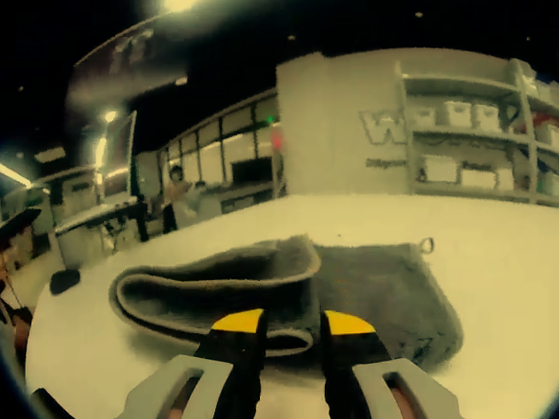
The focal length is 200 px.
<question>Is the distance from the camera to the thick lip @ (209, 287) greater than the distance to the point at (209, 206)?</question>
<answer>no</answer>
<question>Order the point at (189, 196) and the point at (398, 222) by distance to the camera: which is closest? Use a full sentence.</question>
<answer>Of the point at (189, 196) and the point at (398, 222), the shallower in depth is the point at (398, 222).</answer>
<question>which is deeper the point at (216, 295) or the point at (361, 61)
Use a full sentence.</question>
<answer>Between the point at (216, 295) and the point at (361, 61), the greater distance from the camera belongs to the point at (361, 61).</answer>
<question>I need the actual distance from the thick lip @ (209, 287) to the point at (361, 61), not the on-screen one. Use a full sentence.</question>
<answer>The vector from the thick lip @ (209, 287) to the point at (361, 61) has a length of 3.13 meters.</answer>
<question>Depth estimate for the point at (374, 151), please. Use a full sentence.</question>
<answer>Along the camera's viewing axis, the point at (374, 151) is 2.34 meters out.</answer>
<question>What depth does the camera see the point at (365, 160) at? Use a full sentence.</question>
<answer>Along the camera's viewing axis, the point at (365, 160) is 2.42 meters out.</answer>
